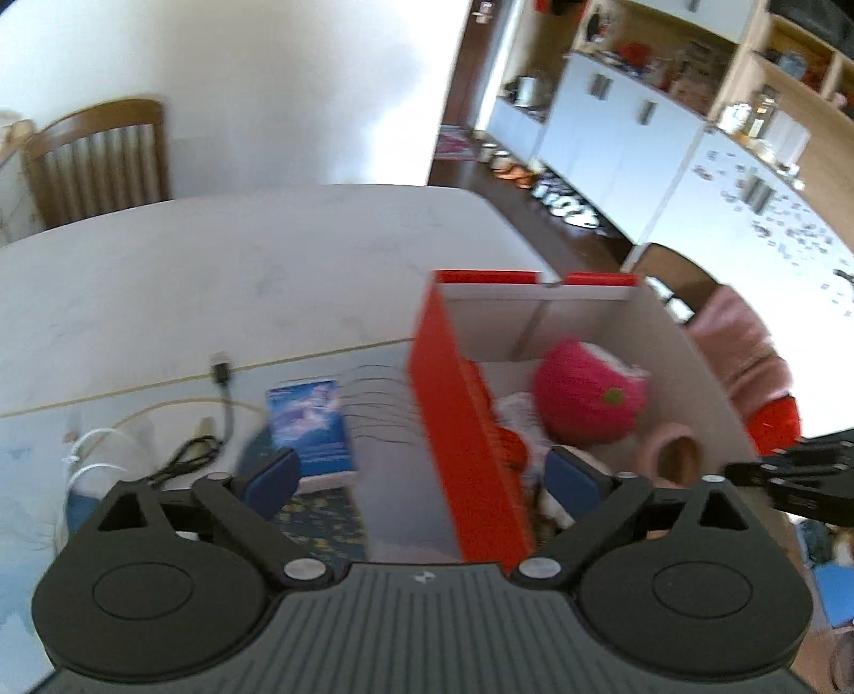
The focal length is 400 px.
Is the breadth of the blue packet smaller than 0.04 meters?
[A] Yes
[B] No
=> B
